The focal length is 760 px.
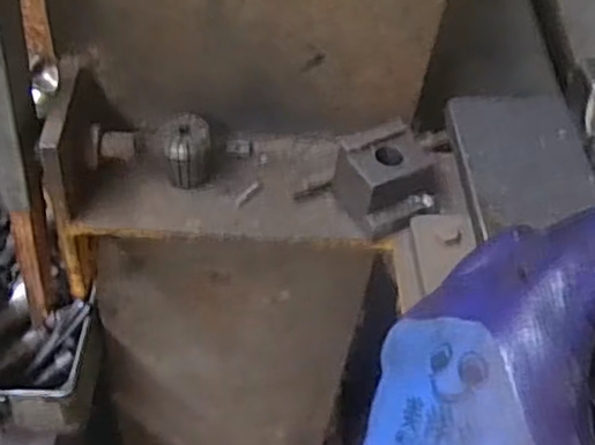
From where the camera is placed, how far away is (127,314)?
2.062 feet

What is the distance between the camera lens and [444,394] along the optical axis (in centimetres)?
23.5

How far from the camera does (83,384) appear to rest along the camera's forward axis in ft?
2.042

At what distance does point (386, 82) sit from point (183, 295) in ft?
0.852

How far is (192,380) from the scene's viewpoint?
2.390 ft

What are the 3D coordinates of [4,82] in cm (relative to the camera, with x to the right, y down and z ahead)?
(-15.0, -7.2, 37.4)

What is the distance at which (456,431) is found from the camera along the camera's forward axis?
0.747ft

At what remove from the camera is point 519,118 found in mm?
376

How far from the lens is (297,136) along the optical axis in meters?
0.489

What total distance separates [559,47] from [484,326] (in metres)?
0.559

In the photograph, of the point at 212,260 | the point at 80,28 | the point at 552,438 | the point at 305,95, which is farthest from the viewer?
the point at 212,260

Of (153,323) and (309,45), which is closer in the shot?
(309,45)

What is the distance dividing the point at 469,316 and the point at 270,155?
258 mm

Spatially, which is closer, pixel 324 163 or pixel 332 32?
pixel 332 32

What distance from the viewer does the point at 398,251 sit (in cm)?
45.3

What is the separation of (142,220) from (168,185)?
0.104 feet

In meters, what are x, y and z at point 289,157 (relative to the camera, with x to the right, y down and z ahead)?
(-0.006, -0.042, 0.486)

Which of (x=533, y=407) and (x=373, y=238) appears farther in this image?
(x=373, y=238)

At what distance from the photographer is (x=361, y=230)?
17.88 inches

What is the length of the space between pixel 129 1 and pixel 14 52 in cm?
7.0

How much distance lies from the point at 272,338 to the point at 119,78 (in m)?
0.308

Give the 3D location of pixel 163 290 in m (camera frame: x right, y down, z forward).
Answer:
(-0.109, 0.055, 0.608)

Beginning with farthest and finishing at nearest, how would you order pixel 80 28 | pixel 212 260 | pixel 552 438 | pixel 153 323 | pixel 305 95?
pixel 153 323 > pixel 212 260 > pixel 305 95 > pixel 80 28 > pixel 552 438
